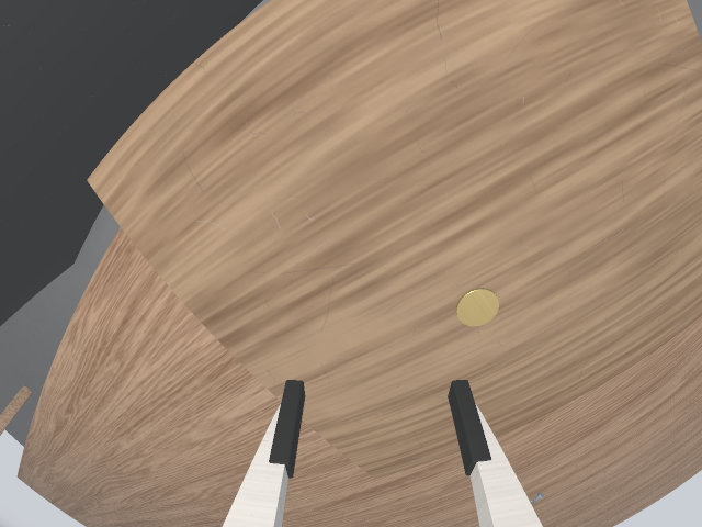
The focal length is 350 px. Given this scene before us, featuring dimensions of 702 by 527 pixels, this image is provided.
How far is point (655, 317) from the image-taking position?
0.188 meters

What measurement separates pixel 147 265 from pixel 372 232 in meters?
0.132

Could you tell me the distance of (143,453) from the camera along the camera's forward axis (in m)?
0.294

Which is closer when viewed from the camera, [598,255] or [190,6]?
[598,255]

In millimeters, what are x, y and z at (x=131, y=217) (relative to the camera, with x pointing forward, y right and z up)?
(170, -123, 26)

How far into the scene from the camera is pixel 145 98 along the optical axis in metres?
0.699

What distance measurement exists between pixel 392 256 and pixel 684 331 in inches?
10.29

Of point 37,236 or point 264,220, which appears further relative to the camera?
point 37,236

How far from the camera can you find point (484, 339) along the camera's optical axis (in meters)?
0.198

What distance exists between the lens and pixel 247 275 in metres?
0.184

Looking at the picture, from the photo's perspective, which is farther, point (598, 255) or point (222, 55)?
point (598, 255)

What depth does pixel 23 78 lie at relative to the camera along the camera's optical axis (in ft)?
0.958

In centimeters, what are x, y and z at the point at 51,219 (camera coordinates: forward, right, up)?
(69.3, -79.5, 11.8)

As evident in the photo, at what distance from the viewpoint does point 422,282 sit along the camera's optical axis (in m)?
0.181

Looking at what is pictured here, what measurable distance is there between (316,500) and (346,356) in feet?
0.701

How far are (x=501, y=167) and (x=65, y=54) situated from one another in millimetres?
595

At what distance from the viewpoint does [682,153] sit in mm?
135
